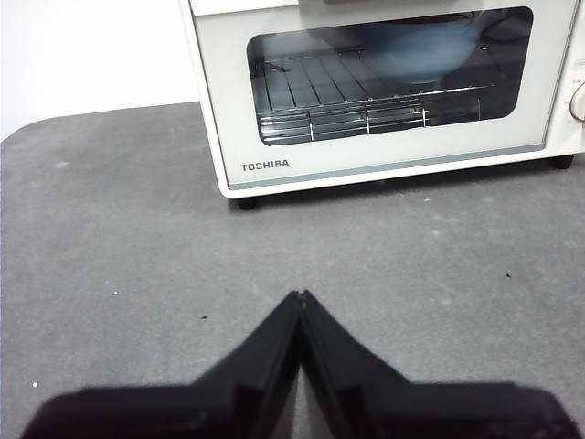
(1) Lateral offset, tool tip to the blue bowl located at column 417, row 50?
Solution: Measured left/right from the fingertips, the blue bowl located at column 417, row 50 sits 0.091 metres right.
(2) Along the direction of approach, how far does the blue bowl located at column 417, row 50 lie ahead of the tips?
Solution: The forward distance from the fingertips along the gripper's axis to the blue bowl located at column 417, row 50 is 0.245 metres.
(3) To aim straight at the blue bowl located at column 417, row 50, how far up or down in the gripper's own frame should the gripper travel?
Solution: In the wrist view, the vertical jog that puts the tool tip in line with the blue bowl located at column 417, row 50 is 0.081 metres up.
